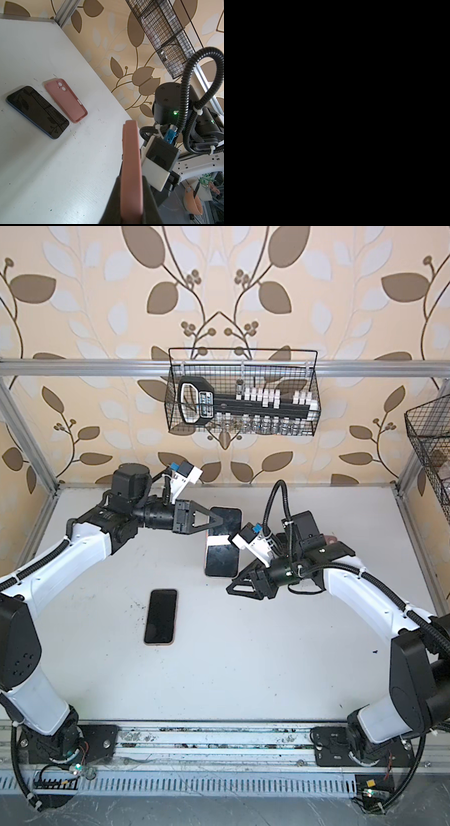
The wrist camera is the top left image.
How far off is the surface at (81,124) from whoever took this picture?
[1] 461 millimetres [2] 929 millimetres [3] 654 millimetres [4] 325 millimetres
[1] 461 millimetres
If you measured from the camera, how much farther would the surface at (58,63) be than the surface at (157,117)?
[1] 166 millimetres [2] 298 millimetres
[2] 298 millimetres
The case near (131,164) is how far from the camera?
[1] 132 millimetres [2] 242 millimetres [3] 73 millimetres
[3] 73 millimetres
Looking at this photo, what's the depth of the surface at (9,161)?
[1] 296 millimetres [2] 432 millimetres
[1] 296 millimetres
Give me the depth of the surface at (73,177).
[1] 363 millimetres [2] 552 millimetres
[1] 363 millimetres
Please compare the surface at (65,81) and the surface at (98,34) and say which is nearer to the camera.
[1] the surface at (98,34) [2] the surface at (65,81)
[2] the surface at (65,81)
